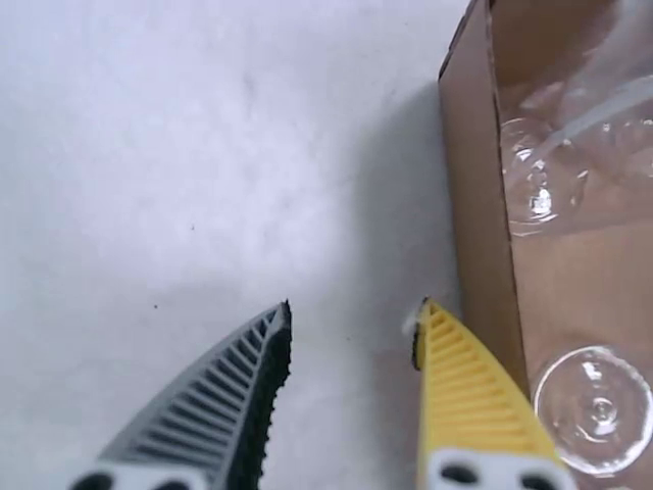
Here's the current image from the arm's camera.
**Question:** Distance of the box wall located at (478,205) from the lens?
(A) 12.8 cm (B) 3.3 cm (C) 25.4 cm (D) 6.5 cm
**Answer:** A

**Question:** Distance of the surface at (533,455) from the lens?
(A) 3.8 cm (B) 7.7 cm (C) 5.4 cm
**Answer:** B

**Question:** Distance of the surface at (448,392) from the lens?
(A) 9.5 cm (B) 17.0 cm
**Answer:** A

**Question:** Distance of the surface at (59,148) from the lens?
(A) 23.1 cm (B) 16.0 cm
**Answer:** B

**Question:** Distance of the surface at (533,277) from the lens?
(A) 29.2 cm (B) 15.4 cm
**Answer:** B

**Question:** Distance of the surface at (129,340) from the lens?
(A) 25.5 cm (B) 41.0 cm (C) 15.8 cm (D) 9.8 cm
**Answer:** C

